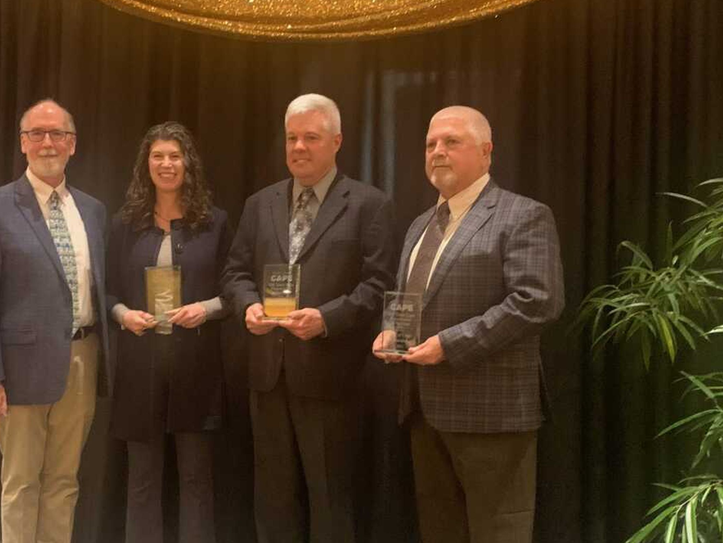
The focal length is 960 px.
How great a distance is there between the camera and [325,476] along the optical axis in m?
2.78

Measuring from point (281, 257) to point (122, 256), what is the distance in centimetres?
55

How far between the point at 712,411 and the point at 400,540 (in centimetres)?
117

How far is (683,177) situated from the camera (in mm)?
3242

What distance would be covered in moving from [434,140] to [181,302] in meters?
0.92

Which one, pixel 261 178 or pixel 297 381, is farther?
pixel 261 178

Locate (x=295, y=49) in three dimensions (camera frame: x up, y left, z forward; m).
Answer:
(0.78, 0.24, 3.44)

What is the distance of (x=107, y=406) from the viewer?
3.54 m

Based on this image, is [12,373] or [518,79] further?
[518,79]

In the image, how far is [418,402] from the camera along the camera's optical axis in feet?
8.73

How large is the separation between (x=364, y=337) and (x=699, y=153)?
125 centimetres

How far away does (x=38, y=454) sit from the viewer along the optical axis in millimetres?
2880

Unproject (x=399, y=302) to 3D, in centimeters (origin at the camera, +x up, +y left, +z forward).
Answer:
(-8, -10, 249)

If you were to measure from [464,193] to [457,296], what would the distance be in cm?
29

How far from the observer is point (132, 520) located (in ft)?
9.64

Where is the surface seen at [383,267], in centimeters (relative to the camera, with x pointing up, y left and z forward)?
(1, -6, 280)

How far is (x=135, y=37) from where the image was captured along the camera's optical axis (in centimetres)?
355

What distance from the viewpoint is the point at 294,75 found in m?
3.44

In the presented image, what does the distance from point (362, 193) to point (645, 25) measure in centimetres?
113

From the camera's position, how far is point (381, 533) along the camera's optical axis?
3.37 meters
